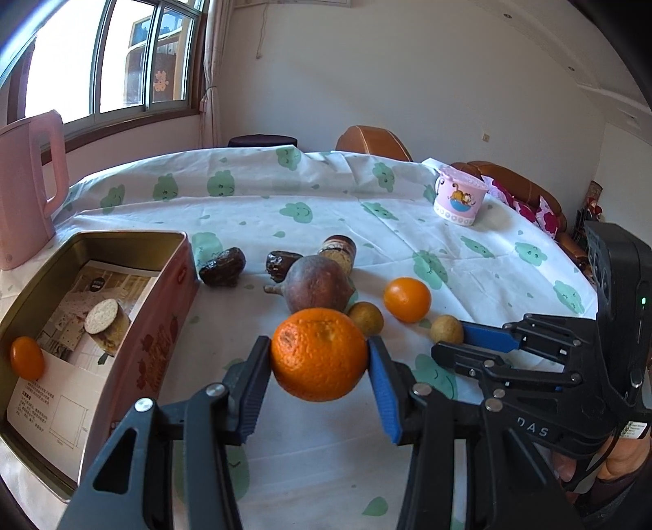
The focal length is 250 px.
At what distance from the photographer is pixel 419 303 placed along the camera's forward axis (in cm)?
18.2

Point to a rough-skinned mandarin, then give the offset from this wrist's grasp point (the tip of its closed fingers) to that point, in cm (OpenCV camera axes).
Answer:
(319,353), offset (0.0, -0.4, -3.2)

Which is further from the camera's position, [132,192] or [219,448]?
[132,192]

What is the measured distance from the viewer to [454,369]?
145mm

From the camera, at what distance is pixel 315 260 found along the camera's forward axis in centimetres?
16.8

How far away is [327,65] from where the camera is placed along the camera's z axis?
170.5 cm

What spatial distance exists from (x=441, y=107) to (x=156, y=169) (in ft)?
8.832

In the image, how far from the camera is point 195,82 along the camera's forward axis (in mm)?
1465

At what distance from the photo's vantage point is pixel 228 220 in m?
0.286

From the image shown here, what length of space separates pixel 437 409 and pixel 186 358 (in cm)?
14.7

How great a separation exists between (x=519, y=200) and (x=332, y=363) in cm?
306.6

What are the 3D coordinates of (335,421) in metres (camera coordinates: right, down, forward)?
(0.010, 0.081, 0.125)

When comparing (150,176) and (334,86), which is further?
(334,86)

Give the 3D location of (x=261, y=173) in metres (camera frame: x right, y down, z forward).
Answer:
(-0.092, -0.168, 0.363)

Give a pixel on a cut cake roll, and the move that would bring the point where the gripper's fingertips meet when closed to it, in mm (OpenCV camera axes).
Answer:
[107,324], offset (-132, -6, -18)

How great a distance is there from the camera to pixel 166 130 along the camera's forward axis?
4.374ft

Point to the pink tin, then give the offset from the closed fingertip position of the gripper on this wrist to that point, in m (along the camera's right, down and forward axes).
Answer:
(165, 326), offset (-0.097, -0.004, 0.005)

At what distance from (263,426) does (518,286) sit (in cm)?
34.6

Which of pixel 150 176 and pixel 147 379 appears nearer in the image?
pixel 147 379

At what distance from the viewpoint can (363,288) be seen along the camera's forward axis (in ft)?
0.727
